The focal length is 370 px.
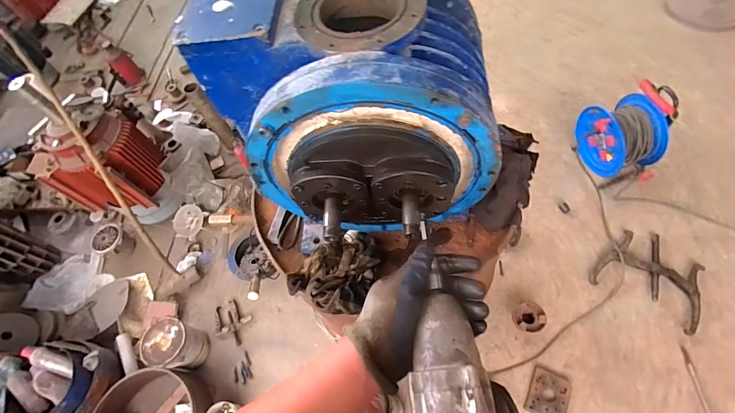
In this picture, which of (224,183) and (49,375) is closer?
(49,375)

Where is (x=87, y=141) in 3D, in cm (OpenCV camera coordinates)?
(-107.3, -25.0, 142.2)

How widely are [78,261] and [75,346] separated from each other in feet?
1.990

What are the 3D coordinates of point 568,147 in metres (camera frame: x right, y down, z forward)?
(1.017, -0.296, 1.885)

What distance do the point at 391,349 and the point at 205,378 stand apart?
146.3 centimetres

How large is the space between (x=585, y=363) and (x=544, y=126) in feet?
3.819

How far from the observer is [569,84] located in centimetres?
210.6

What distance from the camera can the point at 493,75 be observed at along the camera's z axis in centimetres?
214.5

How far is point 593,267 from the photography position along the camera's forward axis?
1538mm

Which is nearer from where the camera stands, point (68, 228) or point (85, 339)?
point (85, 339)

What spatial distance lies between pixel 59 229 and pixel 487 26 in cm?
270.1

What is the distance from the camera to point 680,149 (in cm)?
176.8

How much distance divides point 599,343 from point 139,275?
1.976m

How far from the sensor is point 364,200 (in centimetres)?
53.7

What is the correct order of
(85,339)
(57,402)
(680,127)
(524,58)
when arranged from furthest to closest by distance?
(524,58), (680,127), (85,339), (57,402)

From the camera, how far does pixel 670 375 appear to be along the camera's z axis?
135.0 cm

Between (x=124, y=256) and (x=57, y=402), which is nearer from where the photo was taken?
(x=57, y=402)

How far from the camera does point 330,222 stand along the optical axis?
517 mm

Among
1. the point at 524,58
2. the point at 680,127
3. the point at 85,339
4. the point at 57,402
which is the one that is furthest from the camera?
the point at 524,58

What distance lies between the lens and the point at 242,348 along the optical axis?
1559 millimetres

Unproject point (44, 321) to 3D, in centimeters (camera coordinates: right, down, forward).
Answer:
(-139.8, 50.0, 160.5)

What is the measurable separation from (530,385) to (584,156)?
3.433 ft

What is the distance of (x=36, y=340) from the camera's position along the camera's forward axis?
1.596 meters
